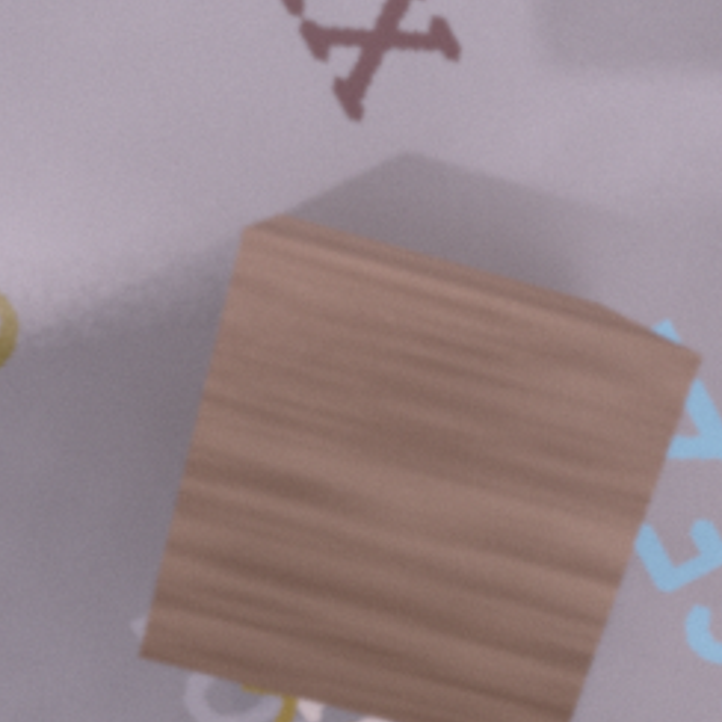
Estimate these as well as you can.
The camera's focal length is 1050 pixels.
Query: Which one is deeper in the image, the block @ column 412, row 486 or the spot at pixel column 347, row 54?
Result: spot at pixel column 347, row 54
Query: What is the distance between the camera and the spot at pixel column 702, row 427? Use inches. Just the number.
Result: 5.0
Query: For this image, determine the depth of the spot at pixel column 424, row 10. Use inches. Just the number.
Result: 4.7
